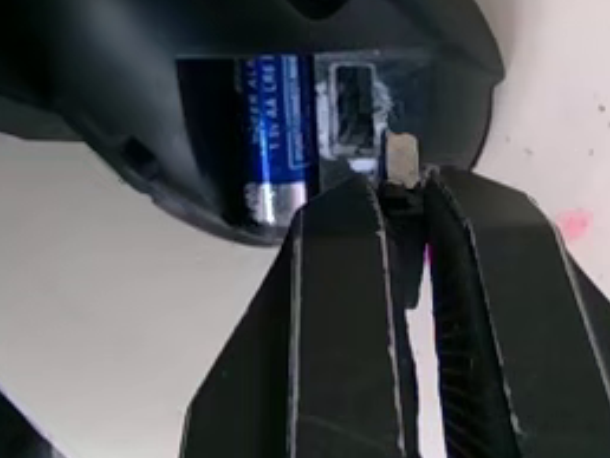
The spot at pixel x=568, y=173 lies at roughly 16.1 centimetres from the camera.
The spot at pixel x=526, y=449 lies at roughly 6.2 centimetres from the camera.
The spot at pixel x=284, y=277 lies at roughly 7.7 centimetres from the camera.
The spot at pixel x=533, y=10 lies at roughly 14.9 centimetres from the camera.
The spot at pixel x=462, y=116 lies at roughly 15.3 centimetres from the camera.
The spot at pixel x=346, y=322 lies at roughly 7.0 centimetres from the camera.
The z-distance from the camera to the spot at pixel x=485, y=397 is 6.8 centimetres.
